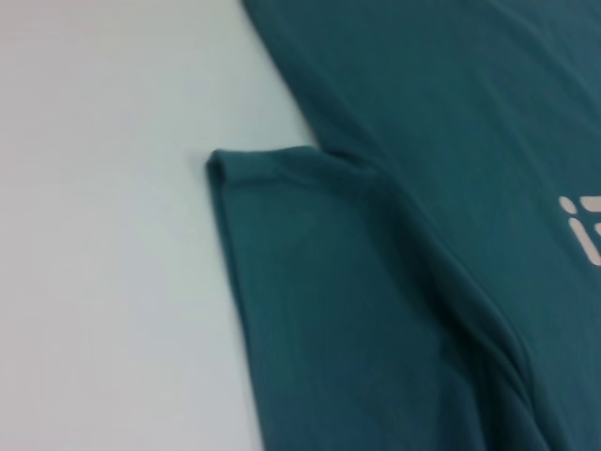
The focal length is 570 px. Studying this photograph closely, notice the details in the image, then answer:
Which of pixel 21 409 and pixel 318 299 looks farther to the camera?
pixel 318 299

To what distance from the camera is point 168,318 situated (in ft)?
0.790

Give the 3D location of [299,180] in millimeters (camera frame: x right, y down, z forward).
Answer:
(2, -26, 307)

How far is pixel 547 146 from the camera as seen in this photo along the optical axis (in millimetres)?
405

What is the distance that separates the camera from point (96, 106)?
0.956ft

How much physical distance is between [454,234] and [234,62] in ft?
0.542

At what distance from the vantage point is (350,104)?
1.128 feet

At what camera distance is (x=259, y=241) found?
0.909ft

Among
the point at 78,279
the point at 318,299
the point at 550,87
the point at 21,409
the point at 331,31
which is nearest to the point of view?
the point at 21,409

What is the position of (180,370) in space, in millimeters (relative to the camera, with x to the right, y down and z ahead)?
(-46, 57, 230)

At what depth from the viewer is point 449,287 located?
0.929 ft

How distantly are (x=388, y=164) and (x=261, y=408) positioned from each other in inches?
5.81

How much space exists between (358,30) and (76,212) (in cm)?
24.6

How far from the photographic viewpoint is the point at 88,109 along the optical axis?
289 millimetres

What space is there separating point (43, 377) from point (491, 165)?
28.7 centimetres

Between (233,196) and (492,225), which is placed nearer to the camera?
(233,196)

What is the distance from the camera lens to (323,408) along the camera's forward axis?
0.794 ft

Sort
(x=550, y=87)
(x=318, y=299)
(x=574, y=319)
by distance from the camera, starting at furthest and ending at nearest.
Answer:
(x=550, y=87), (x=574, y=319), (x=318, y=299)

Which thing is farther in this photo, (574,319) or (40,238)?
(574,319)

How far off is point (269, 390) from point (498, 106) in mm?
279

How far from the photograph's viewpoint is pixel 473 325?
0.276m

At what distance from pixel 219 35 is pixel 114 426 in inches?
9.52

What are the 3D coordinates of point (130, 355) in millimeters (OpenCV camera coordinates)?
(-65, 50, 227)
